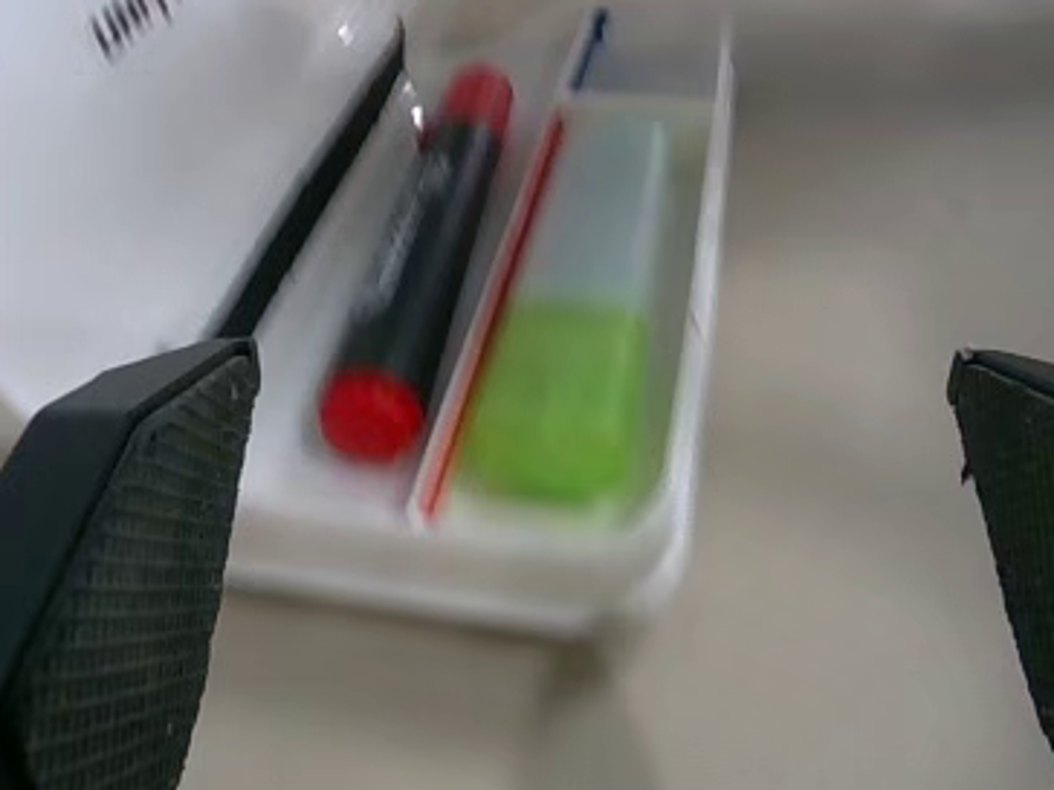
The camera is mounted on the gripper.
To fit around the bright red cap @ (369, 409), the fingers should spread 1.6 centimeters.
